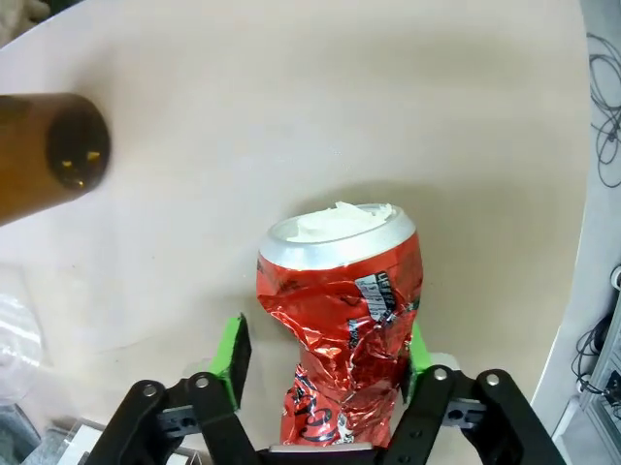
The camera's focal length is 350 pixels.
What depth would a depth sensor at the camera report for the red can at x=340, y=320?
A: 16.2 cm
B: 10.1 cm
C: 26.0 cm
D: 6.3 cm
B

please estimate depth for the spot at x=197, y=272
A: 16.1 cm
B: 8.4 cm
A

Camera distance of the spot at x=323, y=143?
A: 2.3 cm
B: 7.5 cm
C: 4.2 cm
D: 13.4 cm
D

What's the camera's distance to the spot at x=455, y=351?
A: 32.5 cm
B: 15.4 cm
B

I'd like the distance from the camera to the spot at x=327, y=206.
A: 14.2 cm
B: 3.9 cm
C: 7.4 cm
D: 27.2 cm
A

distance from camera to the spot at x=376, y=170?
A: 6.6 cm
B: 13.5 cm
B

